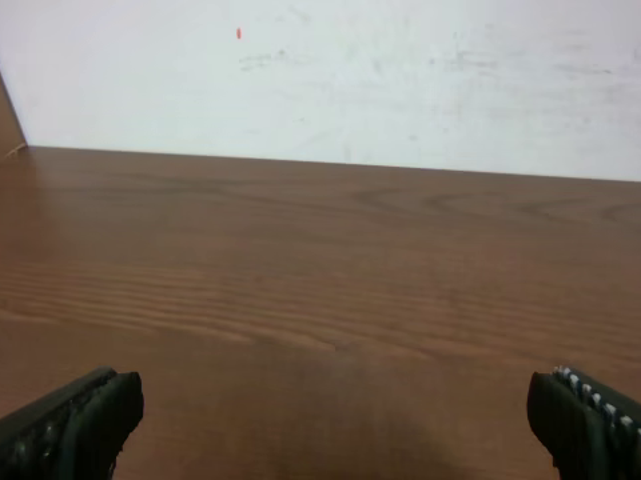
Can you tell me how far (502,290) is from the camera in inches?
14.98

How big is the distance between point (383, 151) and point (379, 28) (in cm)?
15.6

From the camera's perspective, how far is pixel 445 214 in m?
0.495

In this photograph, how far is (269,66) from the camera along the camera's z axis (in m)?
0.566

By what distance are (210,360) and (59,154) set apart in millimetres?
504

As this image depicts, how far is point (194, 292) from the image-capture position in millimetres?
383

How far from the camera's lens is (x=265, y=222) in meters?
0.483

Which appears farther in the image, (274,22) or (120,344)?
(274,22)

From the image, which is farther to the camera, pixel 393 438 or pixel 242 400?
pixel 242 400

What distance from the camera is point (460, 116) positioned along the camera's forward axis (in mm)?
560

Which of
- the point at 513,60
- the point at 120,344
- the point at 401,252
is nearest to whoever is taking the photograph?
the point at 120,344

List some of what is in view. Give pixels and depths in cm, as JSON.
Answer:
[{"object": "white wall", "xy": [374, 80], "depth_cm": 55.3}]

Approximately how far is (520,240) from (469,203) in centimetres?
8.8

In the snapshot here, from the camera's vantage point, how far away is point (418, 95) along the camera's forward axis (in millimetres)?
555

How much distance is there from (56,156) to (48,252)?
275mm

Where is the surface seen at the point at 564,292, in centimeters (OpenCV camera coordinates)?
(21.8, 4.7, 37.6)

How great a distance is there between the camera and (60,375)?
30.7 centimetres

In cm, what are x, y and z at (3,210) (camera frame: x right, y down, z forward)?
(-36.3, -3.5, 50.9)
